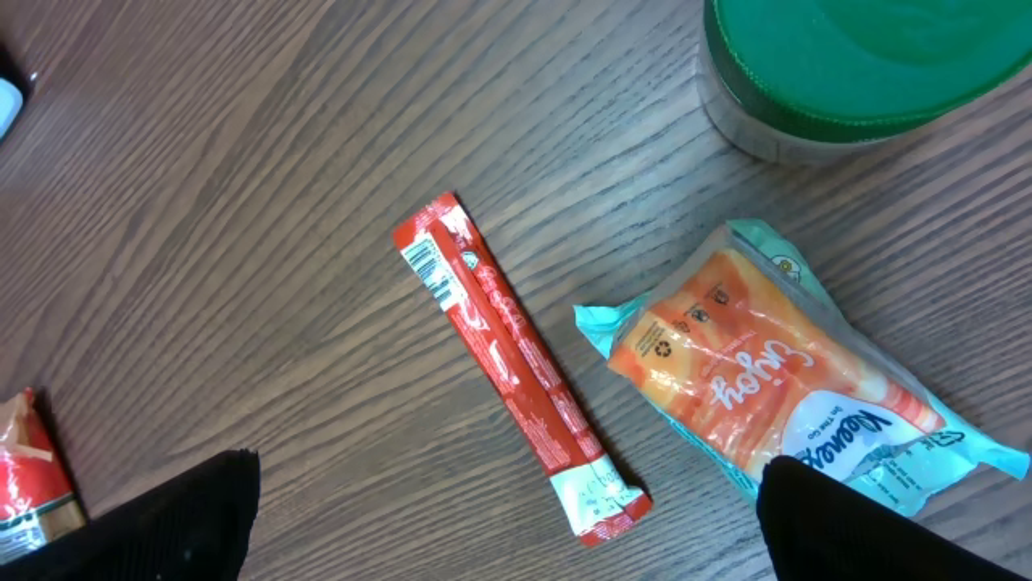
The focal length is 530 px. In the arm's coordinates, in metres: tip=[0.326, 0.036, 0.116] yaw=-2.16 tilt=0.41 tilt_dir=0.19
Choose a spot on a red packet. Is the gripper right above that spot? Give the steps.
Red packet: at (439, 241)
Going straight down, the gripper lands at: (593, 345)
Offset right in the picture ≈ -0.068 m
Offset up in the picture ≈ 0.037 m
Picture right, in the arm's axes = (cos(yaw), sin(yaw)) = (cos(-2.16), sin(-2.16)) = (-0.556, -0.831)
Picture up, in the arm's axes = (-sin(yaw), cos(yaw)) = (0.831, -0.556)
Move = offset right × picture right + offset up × picture up = -0.068 × (-0.556, -0.831) + 0.037 × (0.831, -0.556) = (0.069, 0.036) m
Goal = tip + move = (0.326, 0.036) + (0.069, 0.036) = (0.395, 0.072) m
Distance to move = √(0.069² + 0.036²) = 0.078 m
Lined up (within 0.02 m)? 0.078 ≥ 0.02, so no
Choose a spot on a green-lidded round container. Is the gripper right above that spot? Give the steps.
Green-lidded round container: at (832, 73)
Going straight down, the gripper lands at: (593, 345)
Offset right in the picture ≈ 0.056 m
Offset up in the picture ≈ 0.077 m
Picture right, in the arm's axes = (cos(yaw), sin(yaw)) = (cos(-2.16), sin(-2.16)) = (-0.556, -0.831)
Picture up, in the arm's axes = (-sin(yaw), cos(yaw)) = (0.831, -0.556)
Move = offset right × picture right + offset up × picture up = 0.056 × (-0.556, -0.831) + 0.077 × (0.831, -0.556) = (0.033, -0.089) m
Goal = tip + move = (0.326, 0.036) + (0.033, -0.089) = (0.359, -0.053) m
Distance to move = √(0.033² + (-0.089)²) = 0.095 m
Lined up (within 0.02 m)? 0.095 ≥ 0.02, so no
